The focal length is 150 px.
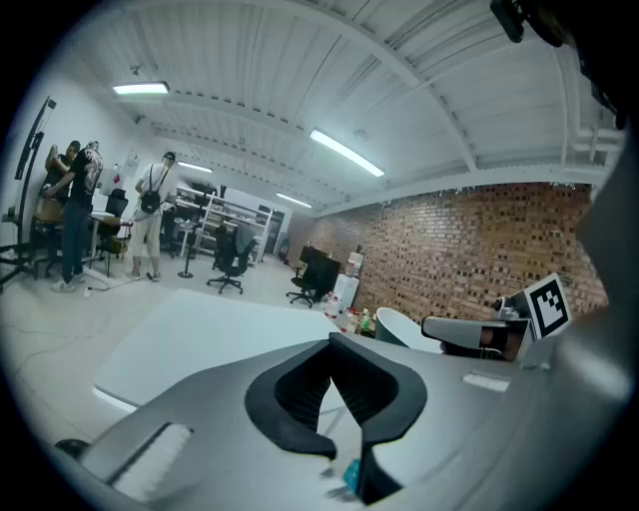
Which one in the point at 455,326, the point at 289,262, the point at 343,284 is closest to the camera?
the point at 455,326

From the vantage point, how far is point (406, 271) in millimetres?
1917

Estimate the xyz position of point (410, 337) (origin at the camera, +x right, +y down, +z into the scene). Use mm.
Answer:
(990, 894, 1419)

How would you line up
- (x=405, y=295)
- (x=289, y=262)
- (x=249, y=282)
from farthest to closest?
1. (x=289, y=262)
2. (x=249, y=282)
3. (x=405, y=295)

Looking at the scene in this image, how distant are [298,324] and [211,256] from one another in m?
4.715

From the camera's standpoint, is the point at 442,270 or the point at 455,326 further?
the point at 442,270

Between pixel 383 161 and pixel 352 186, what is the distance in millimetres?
1212

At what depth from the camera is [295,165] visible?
10.103ft

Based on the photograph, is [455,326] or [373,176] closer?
[455,326]

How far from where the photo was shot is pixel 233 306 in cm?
62.4

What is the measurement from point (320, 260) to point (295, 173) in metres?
2.277

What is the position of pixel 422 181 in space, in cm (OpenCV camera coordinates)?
(160.3, -121.9, 198.1)

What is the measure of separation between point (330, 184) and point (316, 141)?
152.6cm

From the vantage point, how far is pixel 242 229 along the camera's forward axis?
2149 mm

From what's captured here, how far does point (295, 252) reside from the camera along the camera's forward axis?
578.5 cm

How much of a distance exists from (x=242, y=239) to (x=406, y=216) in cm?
257.1

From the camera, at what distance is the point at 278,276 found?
436.1 cm

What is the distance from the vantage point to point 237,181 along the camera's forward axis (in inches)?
167.82

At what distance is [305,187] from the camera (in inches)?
159.56

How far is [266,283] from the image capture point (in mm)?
3428

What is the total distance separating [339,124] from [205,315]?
2462mm

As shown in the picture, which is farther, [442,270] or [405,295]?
[405,295]

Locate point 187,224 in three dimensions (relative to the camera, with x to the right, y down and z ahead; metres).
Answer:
(-3.563, -0.892, 3.162)
